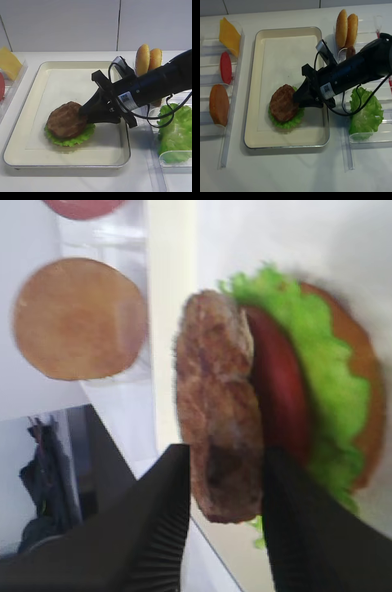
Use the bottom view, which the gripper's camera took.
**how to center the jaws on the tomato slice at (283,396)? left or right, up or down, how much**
Right by 0.7 inches, up by 0.7 inches

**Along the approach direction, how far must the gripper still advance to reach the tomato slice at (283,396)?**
0.5 inches

